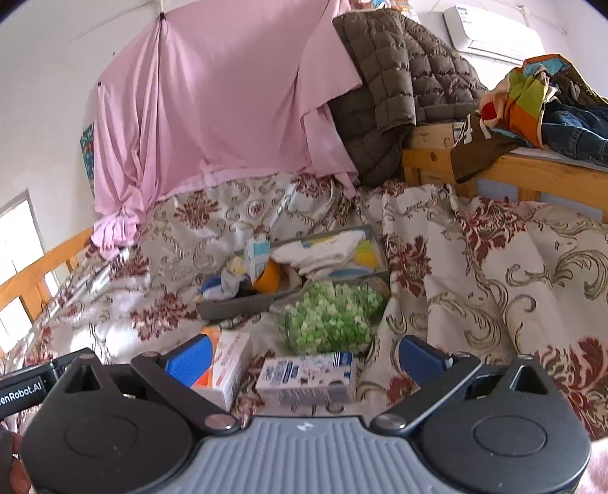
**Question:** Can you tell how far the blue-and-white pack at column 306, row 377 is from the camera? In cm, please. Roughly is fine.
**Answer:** around 31 centimeters

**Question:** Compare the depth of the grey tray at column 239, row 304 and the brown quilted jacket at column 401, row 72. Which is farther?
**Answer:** the brown quilted jacket

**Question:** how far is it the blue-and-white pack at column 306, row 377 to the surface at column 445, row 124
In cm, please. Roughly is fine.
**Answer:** around 68 centimeters

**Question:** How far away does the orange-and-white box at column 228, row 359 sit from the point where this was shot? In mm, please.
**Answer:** around 344 millimeters

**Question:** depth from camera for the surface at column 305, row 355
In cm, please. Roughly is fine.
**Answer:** around 35 centimeters

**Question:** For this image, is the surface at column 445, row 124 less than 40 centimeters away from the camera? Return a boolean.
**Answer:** false

